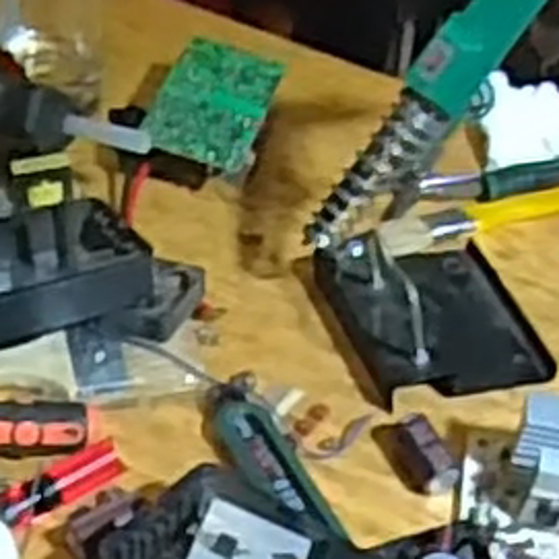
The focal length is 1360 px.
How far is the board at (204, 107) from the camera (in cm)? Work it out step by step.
Edges: (234, 45), (189, 160)
Physical size ~ 7.4 cm
Apparent size = sqrt((234 - 189)**2 + (160 - 45)**2) = 123 px
Depth = focal length * physical size / apparent size = 1360 * 7.4 / 123 = 81.8 cm
